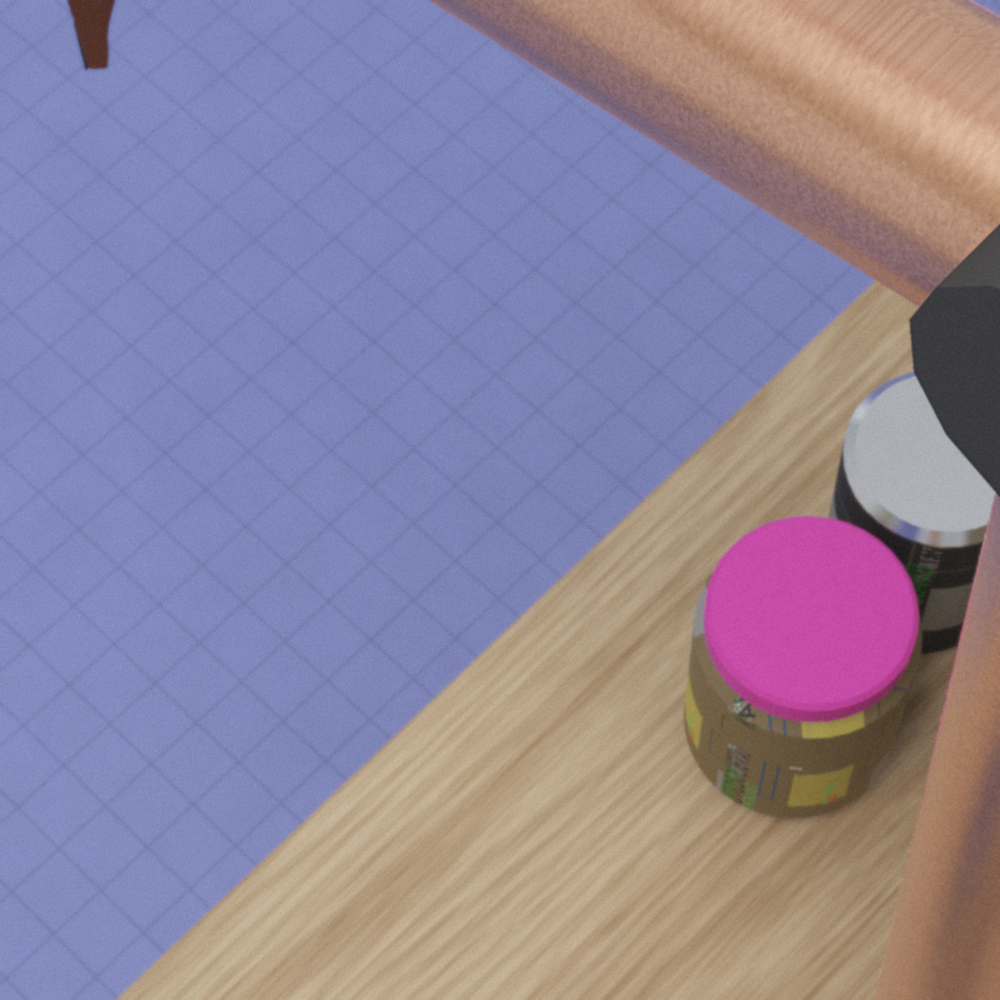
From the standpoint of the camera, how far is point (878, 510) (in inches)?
40.17

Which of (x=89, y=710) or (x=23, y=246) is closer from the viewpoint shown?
(x=89, y=710)

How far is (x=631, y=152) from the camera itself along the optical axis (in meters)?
2.083

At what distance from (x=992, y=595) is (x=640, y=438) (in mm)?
1415

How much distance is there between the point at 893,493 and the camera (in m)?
1.021

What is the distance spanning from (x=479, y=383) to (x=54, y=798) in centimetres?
42.4

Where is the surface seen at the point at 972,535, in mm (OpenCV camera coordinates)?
(173, 13, 1015)

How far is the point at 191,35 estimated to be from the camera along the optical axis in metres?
2.137

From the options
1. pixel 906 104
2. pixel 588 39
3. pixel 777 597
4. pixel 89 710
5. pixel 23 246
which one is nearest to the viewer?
pixel 906 104

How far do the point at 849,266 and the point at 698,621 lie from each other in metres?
1.056

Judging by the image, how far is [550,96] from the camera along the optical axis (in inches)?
82.95

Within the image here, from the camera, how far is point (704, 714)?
1038mm

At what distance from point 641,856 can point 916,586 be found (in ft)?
0.491

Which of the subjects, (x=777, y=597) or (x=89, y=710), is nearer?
(x=777, y=597)

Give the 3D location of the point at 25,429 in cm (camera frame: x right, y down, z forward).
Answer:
(-34.0, -5.0, 198.8)

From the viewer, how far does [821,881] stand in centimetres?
107.1

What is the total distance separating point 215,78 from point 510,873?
116.5 cm

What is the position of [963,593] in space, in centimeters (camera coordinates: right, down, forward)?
(17.6, 3.6, 105.7)

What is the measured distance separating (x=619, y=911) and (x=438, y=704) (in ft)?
0.365

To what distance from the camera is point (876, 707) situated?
3.285 ft

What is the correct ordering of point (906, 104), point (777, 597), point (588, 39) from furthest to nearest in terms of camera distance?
point (777, 597)
point (588, 39)
point (906, 104)

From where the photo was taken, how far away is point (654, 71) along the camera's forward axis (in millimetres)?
509

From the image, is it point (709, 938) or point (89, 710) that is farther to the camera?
point (89, 710)
